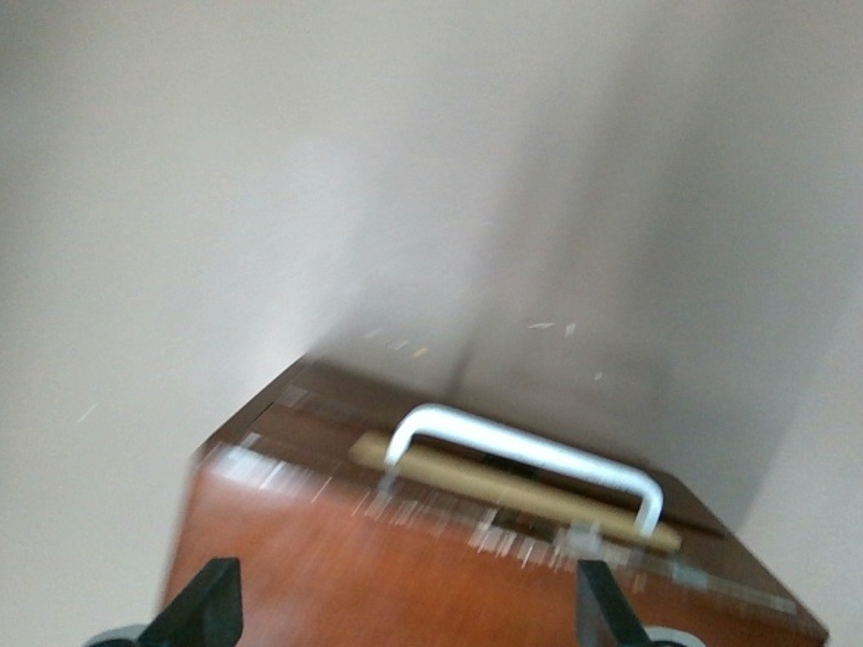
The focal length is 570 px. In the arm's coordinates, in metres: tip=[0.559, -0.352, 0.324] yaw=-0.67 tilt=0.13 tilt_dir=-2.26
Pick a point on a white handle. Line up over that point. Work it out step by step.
White handle: at (432, 419)
Spot straight below the gripper: (434, 349)
Gap right in the image ~ 0.003 m
Gap up in the image ~ -0.009 m
Image right, in the arm's axes = (cos(yaw), sin(yaw)) = (cos(-0.67), sin(-0.67)) = (0.784, -0.621)
Image up, in the arm's axes = (-sin(yaw), cos(yaw)) = (0.621, 0.784)
Move = gap right * image right + gap up * image up = 0.003 * (0.784, -0.621) + (-0.009) * (0.621, 0.784) = (-0.003, -0.009) m
New position = tip + move = (0.559, -0.352) + (-0.003, -0.009) = (0.556, -0.361) m
Length of the move = sqrt((-0.003)**2 + (-0.009)**2) = 0.009 m
Lined up before moving (within 0.02 m)? 0.009 < 0.02, so yes
